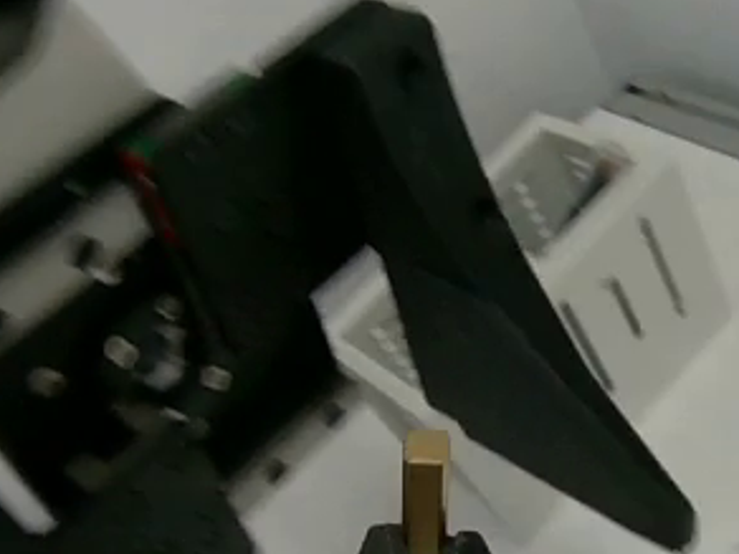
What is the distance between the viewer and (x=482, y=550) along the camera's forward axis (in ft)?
0.421

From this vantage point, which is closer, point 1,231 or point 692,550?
point 1,231

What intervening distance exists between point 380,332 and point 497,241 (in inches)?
14.16

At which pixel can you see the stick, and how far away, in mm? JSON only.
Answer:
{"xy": [428, 469], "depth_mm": 128}

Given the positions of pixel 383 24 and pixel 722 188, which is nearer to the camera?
pixel 383 24

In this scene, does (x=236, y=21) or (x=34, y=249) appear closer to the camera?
(x=34, y=249)

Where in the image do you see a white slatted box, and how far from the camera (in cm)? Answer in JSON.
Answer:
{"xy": [611, 274], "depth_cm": 51.2}

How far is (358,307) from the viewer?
553 mm

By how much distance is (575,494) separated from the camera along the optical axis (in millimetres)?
217

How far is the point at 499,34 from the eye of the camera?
845 millimetres

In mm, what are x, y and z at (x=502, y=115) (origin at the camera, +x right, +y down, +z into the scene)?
(115, -137, 874)

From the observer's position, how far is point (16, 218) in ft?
0.602

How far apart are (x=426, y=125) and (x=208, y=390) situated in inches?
2.82

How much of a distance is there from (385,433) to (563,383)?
47.3cm

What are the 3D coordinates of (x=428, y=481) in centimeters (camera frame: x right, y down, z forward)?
(0.8, 2.7, 12.8)

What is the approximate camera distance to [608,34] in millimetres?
858

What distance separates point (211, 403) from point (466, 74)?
2.181 ft

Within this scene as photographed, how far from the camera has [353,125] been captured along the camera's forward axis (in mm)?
199

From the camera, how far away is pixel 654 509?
0.198 meters
